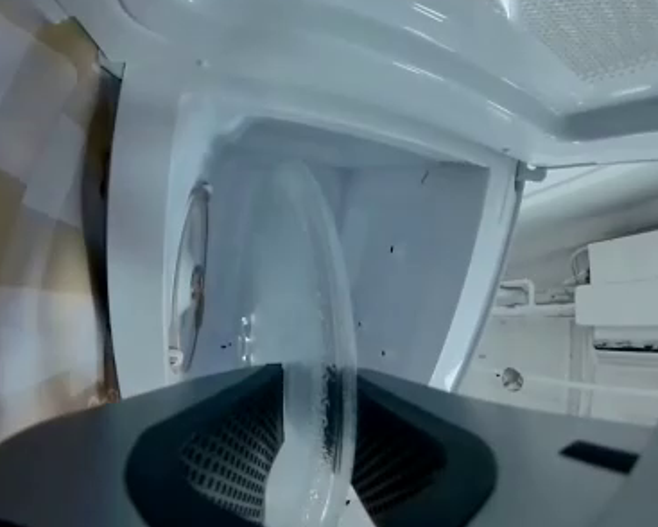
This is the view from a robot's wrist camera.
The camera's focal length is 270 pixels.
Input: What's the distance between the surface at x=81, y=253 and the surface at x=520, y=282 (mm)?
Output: 2374 mm
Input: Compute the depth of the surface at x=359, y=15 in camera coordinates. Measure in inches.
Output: 2.3 in
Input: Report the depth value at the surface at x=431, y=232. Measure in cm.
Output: 21.0 cm
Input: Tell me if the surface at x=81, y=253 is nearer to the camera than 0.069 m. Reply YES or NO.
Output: NO
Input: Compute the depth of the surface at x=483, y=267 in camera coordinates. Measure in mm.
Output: 170 mm
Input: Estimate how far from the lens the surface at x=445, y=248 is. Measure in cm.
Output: 19.1 cm
